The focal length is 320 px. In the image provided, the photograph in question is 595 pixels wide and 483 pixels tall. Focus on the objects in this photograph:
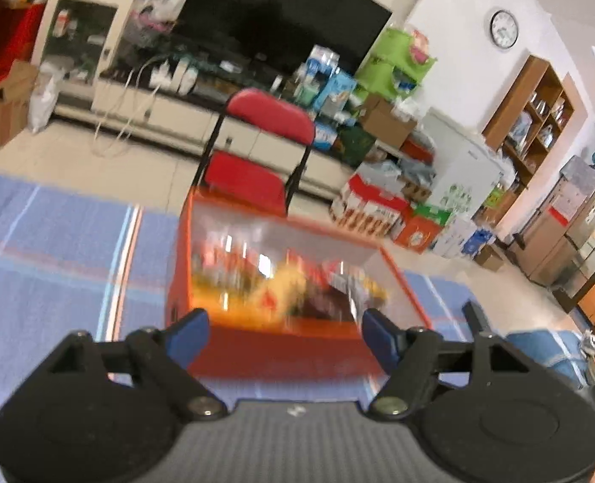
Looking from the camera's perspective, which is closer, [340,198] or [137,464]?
[137,464]

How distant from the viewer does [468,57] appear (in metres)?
1.89

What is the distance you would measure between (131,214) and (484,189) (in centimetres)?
230.1

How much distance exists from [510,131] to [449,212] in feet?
4.28

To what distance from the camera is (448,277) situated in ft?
6.47

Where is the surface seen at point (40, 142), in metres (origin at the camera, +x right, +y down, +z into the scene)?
(-1.117, -0.421, 0.980)

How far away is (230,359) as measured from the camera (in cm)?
26.3

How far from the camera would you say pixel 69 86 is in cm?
111.1

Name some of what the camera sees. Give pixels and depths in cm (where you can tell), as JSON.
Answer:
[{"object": "orange bin", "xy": [263, 345], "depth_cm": 25.7}, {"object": "red chair", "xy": [260, 141]}, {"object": "counter", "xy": [46, 252], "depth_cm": 28.4}]

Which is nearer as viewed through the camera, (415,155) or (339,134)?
(339,134)

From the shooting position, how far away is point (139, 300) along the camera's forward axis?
315 mm

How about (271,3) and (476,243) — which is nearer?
(271,3)

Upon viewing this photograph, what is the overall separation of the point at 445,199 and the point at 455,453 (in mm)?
2179

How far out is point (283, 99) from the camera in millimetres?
1425

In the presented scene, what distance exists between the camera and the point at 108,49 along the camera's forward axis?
42.48 inches

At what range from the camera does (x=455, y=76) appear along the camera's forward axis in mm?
1984

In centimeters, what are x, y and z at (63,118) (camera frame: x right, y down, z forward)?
(-115.8, -59.9, 115.3)

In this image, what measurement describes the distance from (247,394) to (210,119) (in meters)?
1.32
